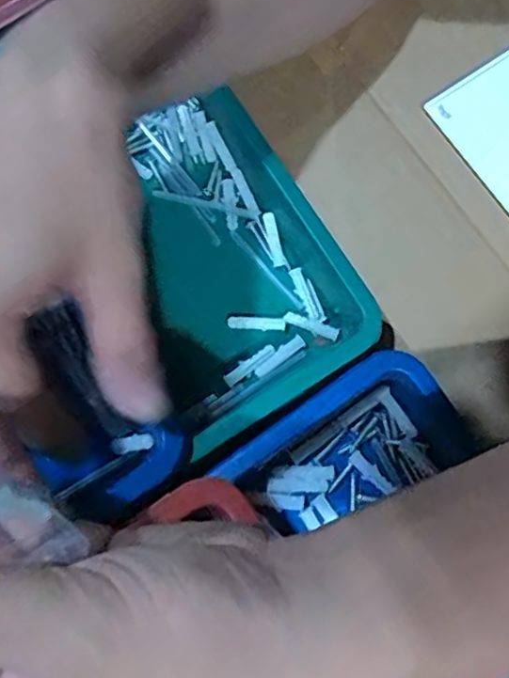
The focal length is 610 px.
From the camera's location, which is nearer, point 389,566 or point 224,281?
point 389,566

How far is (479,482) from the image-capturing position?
9.17 inches

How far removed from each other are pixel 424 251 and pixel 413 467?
11.8cm

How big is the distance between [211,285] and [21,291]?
0.468 feet

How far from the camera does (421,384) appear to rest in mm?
288

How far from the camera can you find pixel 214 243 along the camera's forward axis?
1.112 ft

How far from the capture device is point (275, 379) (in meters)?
0.322

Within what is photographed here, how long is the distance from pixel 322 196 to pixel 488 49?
0.452ft

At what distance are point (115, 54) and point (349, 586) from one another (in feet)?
0.631

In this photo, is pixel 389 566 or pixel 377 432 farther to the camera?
pixel 377 432

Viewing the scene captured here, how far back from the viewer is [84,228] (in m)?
0.211

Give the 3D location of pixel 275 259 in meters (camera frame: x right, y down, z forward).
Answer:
(0.012, -0.045, 0.331)

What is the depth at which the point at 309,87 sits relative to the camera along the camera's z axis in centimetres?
34.9

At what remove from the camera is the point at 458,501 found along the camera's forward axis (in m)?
0.226

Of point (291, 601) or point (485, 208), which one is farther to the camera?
point (485, 208)

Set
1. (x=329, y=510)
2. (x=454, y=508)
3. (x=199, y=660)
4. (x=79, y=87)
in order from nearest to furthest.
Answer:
(x=199, y=660) → (x=79, y=87) → (x=454, y=508) → (x=329, y=510)

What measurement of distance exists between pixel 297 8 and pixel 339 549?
0.229m

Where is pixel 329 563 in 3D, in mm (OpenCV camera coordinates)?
(25, 70, 209)

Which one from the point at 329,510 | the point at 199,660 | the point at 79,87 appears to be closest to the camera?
the point at 199,660

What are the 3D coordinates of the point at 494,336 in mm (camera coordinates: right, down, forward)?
(129, -2, 322)

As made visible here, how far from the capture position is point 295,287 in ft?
1.094

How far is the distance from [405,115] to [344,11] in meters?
0.078

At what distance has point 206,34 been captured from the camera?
0.234 m
